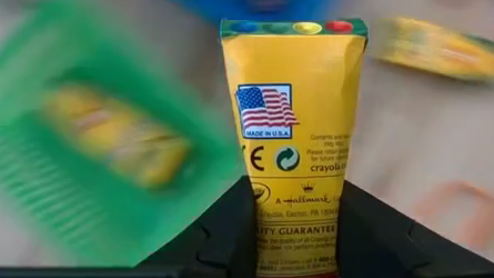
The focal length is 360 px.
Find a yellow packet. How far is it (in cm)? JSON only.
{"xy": [292, 60], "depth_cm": 8.1}
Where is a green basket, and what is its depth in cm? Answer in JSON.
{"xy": [110, 219], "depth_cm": 25.2}
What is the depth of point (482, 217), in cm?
28.6
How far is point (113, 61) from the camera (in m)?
0.260
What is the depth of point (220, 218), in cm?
7.6
